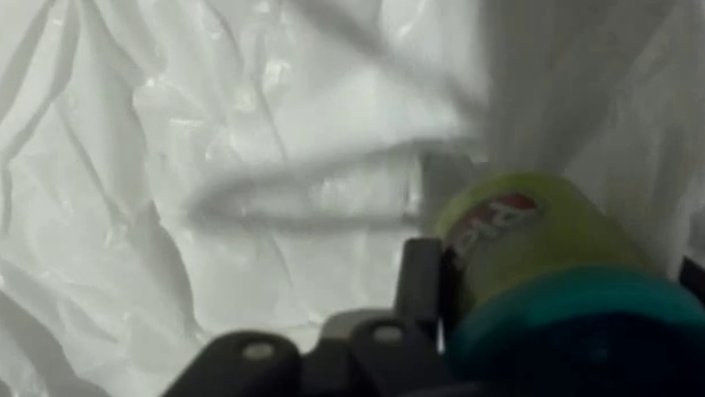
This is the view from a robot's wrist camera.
Pixel column 582, row 273 sits 4.9 inches from the camera.
The camera sees pixel column 107, row 142 at a depth of 8.8 inches.
Relative to the camera, the teal-lidded tub at column 585, row 319 sits at a depth of 4.8 inches.
Pixel column 249, row 332 appears at a camera distance of 4.9 inches.
Along the camera's viewing axis, pixel column 694, row 231 is 8.3 inches out.
From where the picture was taken, pixel column 331, row 114 is about 8.7 inches away.
